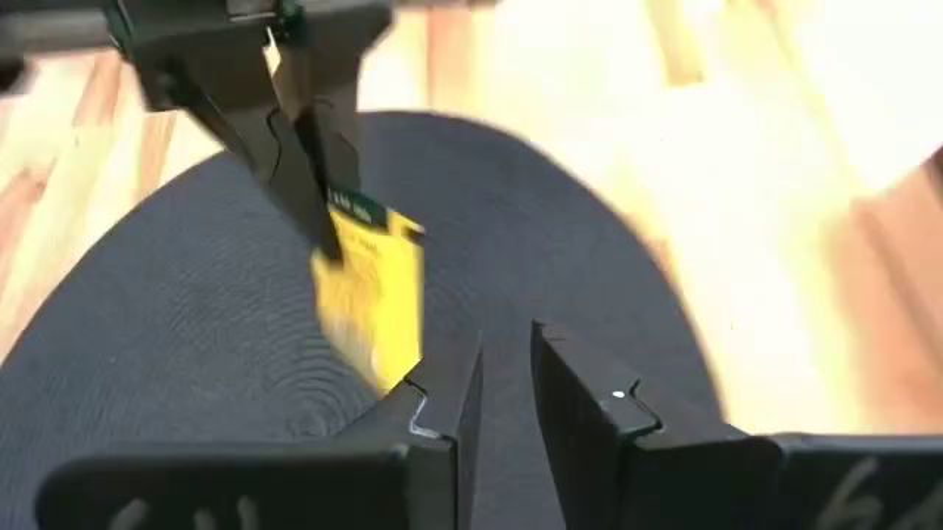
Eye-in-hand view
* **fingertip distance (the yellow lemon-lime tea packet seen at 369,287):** 5.8 cm.
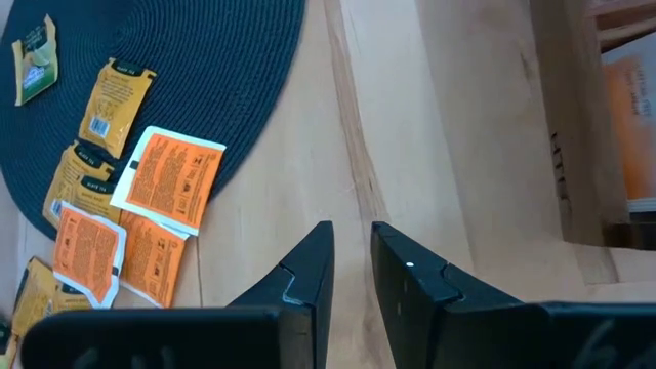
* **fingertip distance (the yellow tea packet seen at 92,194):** 25.5 cm.
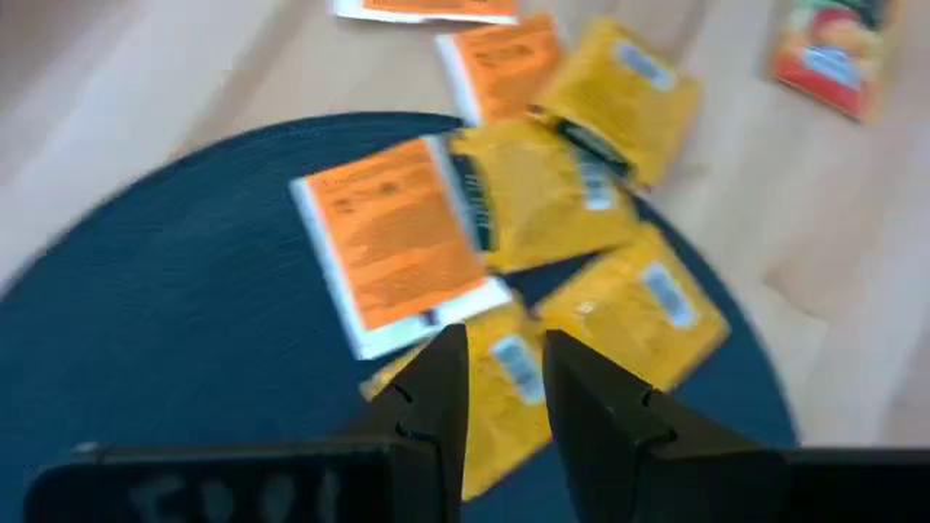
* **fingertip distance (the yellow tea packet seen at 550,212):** 10.8 cm.
